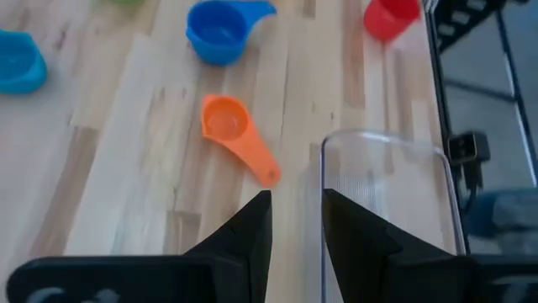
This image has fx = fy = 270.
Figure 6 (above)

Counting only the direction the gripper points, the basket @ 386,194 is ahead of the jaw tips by 9.9 inches.
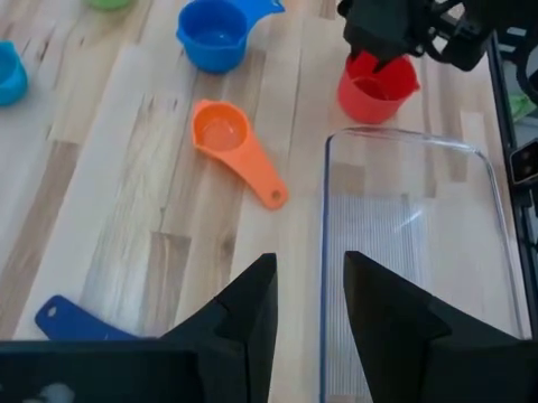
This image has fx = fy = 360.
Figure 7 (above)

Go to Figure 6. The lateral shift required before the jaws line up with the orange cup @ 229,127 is 2.6 inches to the left.
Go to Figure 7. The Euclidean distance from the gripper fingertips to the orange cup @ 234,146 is 11.7 inches.
